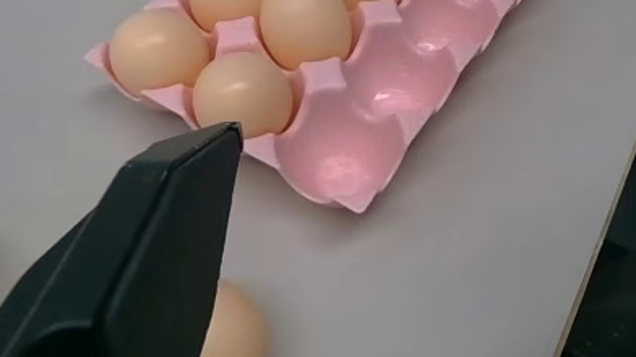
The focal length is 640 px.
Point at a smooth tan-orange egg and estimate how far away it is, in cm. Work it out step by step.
Location: (240, 86)
Edges: (193, 94), (291, 94)
Size in pixels = 291 - 193 = 98 px
Real size ≈ 3.6 cm
Depth = focal length · real size / size in pixels = 640 · 3.6 / 98 = 23.5 cm
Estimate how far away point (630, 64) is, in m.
0.335
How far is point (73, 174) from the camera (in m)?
0.250
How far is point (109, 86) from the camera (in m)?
0.283
